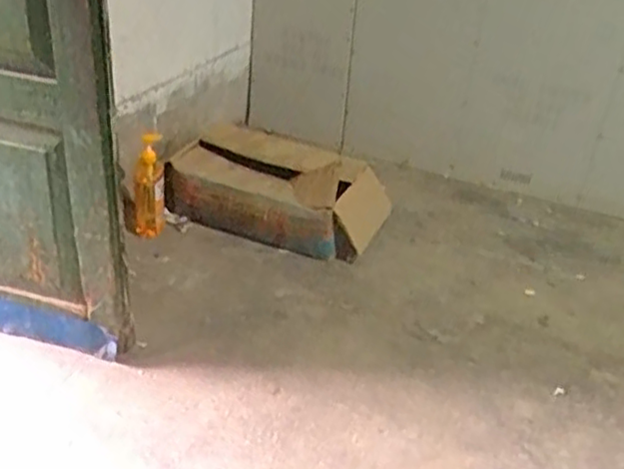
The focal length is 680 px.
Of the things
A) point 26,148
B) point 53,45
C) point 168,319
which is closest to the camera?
point 53,45

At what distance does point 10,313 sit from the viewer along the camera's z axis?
1.351m

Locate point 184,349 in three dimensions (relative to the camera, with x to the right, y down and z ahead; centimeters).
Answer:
(-26.5, 23.9, 141.5)

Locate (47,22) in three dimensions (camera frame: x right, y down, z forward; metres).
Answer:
(-0.396, -0.317, 1.018)

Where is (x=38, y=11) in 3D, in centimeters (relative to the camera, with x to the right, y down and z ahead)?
(-40.7, -33.2, 101.3)

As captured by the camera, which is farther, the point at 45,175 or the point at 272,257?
the point at 272,257

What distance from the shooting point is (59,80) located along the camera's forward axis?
106.4cm

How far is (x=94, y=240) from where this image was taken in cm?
119.7

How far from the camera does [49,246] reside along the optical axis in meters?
1.233

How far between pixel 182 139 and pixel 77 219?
0.867 metres

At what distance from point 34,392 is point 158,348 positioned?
248mm

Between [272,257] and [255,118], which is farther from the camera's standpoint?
[255,118]

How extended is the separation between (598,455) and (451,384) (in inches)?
11.99

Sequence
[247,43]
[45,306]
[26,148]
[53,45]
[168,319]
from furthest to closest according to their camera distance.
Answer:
1. [247,43]
2. [168,319]
3. [45,306]
4. [26,148]
5. [53,45]

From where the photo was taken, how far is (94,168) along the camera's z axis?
1.122 m

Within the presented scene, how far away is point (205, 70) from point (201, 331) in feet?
3.017

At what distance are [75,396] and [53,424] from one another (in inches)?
2.41

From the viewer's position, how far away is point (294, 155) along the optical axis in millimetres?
1881

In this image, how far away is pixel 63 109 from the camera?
1084 mm

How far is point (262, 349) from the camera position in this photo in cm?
143.5

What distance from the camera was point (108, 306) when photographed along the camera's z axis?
1.269 m

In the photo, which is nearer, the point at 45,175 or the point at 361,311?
the point at 45,175

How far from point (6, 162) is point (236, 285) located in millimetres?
611
